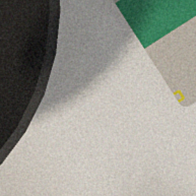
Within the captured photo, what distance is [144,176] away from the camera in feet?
0.875

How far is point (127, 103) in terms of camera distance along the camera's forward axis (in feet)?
0.846

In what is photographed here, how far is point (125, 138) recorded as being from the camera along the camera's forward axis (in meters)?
0.262

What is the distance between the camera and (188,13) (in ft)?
0.816
